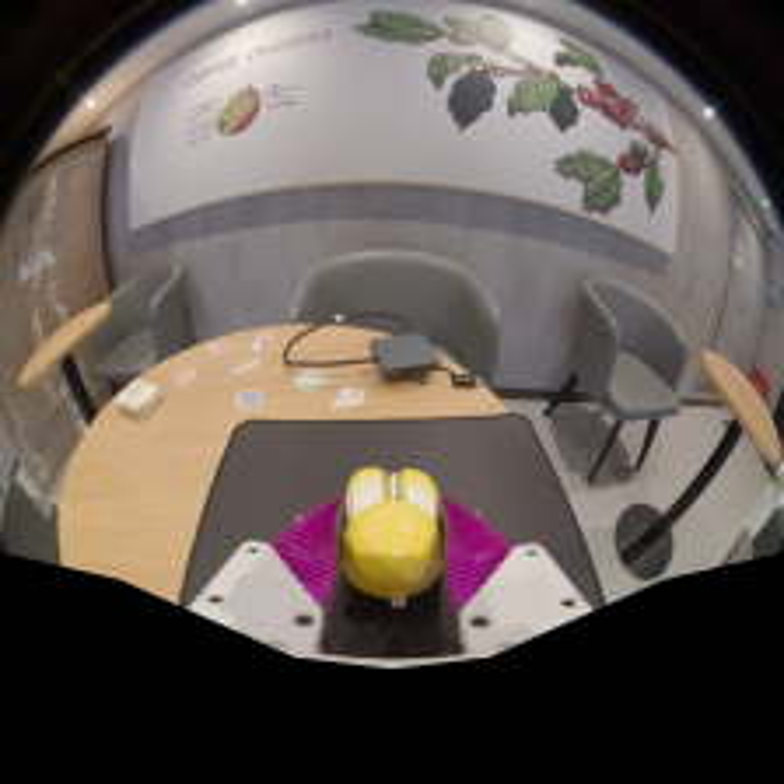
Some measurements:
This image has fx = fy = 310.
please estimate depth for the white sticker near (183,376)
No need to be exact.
About 36 cm
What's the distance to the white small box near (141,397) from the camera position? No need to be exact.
About 29 cm
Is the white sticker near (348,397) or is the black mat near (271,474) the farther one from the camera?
The white sticker
